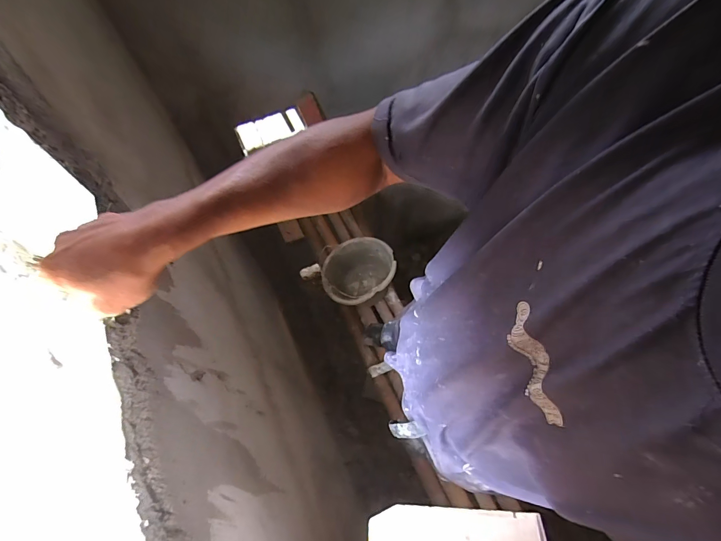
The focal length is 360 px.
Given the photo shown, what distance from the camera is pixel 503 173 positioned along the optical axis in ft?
0.854

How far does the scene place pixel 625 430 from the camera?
20.0 centimetres

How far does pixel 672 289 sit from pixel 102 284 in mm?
369

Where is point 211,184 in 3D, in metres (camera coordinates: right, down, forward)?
(-0.132, -0.077, 0.316)

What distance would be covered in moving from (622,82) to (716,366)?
5.52 inches

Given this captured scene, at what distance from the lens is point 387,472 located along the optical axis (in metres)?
2.566

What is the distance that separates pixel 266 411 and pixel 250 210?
0.775 metres

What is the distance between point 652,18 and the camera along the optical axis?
0.547 feet

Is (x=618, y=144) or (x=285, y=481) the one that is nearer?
(x=618, y=144)

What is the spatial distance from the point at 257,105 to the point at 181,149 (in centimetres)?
45.8

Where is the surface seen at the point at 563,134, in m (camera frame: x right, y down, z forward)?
(0.120, -0.080, 0.210)

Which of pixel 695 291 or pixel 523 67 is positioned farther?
pixel 523 67

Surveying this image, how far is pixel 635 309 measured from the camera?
179 millimetres

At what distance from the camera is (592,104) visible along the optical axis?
192 millimetres

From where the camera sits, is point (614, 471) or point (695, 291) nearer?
point (695, 291)

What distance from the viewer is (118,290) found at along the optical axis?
291 mm

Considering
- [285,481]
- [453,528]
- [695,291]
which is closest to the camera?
[695,291]

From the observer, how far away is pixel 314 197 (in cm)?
33.6

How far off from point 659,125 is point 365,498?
8.943 ft

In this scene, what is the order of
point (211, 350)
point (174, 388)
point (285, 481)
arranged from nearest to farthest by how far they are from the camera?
point (174, 388) < point (211, 350) < point (285, 481)

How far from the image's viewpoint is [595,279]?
0.646 ft

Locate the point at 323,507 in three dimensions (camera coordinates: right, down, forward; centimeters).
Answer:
(-10.8, 68.5, 103.2)

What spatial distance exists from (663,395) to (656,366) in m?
0.014
